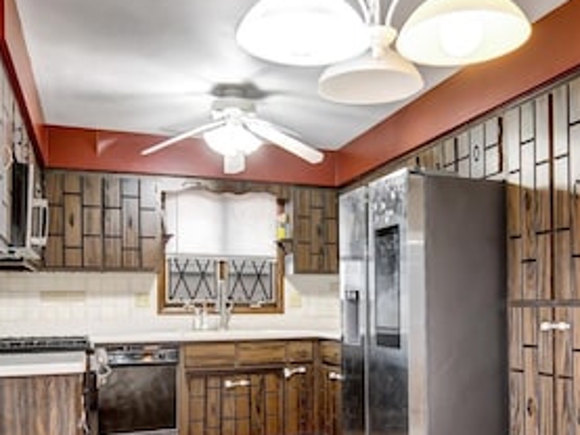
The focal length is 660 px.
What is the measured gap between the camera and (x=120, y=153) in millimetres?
5520

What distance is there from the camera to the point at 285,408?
521 centimetres

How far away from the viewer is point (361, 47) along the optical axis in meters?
1.71

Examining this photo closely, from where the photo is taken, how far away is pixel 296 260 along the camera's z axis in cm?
586

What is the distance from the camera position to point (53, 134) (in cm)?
539

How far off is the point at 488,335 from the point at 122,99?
292cm

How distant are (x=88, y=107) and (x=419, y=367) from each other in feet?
10.0

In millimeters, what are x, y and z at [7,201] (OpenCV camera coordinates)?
(-1262, -60, 3131)

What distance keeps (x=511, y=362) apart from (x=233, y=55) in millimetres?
2299

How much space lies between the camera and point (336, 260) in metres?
5.94

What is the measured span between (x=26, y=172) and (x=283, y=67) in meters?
1.53

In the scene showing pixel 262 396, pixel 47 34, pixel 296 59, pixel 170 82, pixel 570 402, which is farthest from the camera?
pixel 262 396

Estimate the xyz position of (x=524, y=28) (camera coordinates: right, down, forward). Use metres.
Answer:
(0.57, -0.45, 1.58)

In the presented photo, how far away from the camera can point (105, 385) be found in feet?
16.0

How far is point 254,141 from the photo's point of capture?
431 centimetres

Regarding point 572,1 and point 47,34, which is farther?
point 47,34

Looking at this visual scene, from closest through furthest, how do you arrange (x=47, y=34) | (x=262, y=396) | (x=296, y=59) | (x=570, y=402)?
(x=296, y=59)
(x=570, y=402)
(x=47, y=34)
(x=262, y=396)

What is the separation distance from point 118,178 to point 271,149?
4.27 ft

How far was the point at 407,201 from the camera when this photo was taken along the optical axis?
3418mm

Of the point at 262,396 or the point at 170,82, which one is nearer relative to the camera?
the point at 170,82

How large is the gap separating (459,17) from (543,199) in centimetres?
187

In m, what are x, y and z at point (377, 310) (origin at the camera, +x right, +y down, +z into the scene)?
(0.51, 0.53, 3.66)
